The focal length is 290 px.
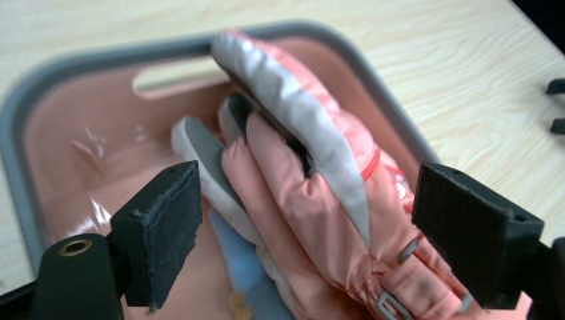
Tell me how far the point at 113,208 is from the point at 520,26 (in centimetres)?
68.8

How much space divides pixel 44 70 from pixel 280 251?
0.479ft

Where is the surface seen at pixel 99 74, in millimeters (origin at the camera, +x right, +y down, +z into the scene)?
(-92, -43, 145)

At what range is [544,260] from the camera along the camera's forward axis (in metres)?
0.06

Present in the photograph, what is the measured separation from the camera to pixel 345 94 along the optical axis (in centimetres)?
20.8

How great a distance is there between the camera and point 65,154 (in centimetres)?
16.1

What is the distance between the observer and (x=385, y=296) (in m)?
0.13

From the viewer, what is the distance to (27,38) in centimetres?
22.8

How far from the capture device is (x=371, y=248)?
129 mm

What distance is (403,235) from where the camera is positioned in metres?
0.12

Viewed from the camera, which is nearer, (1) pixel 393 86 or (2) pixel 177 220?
(2) pixel 177 220

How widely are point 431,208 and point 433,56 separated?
1.215 feet

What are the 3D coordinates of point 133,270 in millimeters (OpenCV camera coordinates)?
(-33, 25, 65)

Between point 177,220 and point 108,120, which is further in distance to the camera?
point 108,120

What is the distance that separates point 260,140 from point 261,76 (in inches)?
1.28

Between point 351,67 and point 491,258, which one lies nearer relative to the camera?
point 491,258

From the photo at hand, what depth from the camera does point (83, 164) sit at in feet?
0.58

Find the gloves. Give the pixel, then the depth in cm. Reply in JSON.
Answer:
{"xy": [333, 199], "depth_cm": 11.6}
